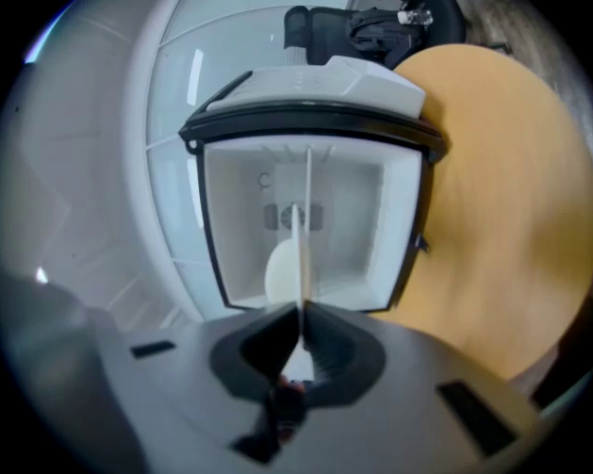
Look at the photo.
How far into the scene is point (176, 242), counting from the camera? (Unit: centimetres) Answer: Its depth is about 112 cm.
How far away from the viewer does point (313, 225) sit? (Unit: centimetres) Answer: Estimated at 45 cm.
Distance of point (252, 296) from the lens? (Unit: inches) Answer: Point (252, 296) sits about 14 in away.
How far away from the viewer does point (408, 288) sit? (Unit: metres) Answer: The camera is 0.28 m from point (408, 288).
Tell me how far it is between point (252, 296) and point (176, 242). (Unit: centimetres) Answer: They're about 128 cm apart.
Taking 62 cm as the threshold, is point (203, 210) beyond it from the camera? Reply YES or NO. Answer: NO
